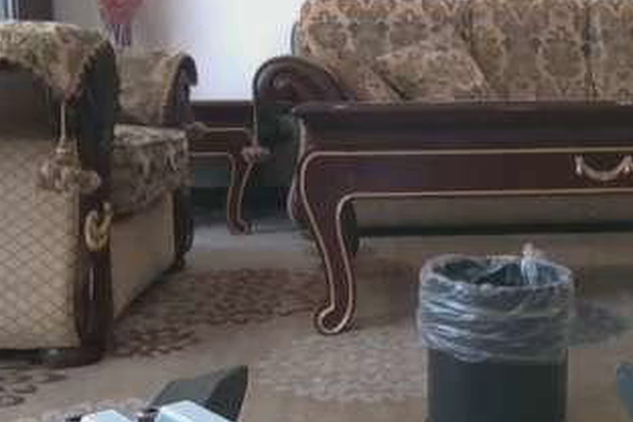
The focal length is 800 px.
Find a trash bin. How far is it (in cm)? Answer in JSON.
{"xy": [496, 317], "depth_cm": 111.3}
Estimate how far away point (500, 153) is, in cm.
174.8
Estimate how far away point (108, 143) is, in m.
1.65
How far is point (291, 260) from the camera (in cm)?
255.9
